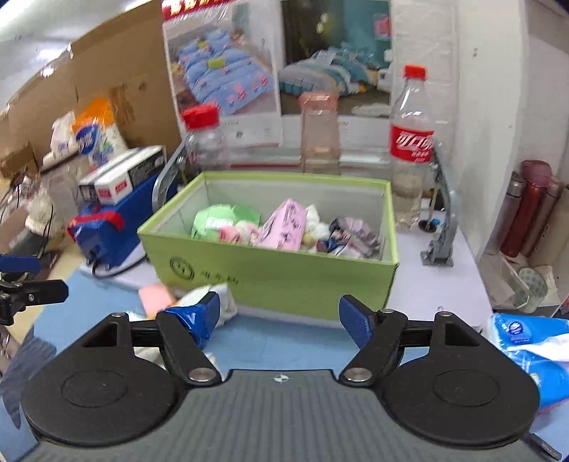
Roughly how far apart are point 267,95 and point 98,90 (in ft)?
1.400

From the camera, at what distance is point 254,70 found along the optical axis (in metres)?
0.390

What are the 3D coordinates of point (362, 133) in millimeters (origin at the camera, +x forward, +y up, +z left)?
(430, 175, -141)

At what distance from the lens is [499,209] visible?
258 millimetres

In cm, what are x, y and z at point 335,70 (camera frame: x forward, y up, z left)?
(37.1, 26.7, -8.7)

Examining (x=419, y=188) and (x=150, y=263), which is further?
(x=150, y=263)

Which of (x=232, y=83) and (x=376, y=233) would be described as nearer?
(x=376, y=233)

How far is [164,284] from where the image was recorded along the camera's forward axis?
303 mm

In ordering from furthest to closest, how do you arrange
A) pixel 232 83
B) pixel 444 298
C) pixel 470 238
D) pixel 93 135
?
pixel 93 135 > pixel 232 83 > pixel 470 238 > pixel 444 298

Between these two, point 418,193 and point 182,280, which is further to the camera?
point 418,193

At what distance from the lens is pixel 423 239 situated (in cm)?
35.4

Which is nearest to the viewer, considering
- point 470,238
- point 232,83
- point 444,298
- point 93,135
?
point 444,298

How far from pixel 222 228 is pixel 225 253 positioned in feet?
0.302

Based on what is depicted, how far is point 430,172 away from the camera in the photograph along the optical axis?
313 millimetres

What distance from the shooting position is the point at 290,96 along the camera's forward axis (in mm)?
412

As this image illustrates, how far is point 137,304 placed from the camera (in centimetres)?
31.8

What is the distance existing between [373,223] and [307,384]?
321 millimetres

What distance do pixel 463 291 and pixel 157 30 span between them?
0.669m

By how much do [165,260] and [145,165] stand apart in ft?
0.721

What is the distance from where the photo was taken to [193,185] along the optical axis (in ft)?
1.208

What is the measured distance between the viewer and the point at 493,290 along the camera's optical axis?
0.356 meters

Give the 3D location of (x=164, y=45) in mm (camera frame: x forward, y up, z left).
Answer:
(370, 351, 220)

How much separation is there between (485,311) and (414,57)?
398mm
